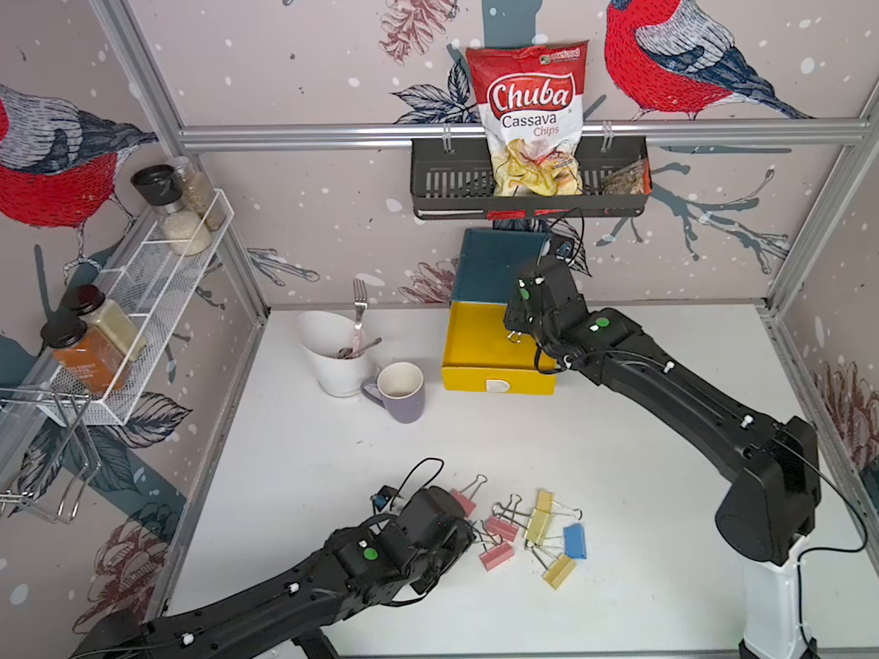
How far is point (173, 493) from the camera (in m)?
0.96
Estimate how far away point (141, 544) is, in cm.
86.9
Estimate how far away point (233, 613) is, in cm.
49.7
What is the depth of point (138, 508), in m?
0.87
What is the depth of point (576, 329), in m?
0.65
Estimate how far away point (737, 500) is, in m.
0.51
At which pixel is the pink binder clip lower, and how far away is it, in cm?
(490, 558), 86.1 cm
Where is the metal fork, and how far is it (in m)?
(360, 290), 1.040 m
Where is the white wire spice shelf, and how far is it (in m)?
(160, 262), 0.865 m
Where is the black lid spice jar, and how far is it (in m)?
(185, 231), 0.842 m
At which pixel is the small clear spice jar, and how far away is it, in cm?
(201, 199), 87.4 cm
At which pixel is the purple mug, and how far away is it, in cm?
(400, 386), 101.5 cm
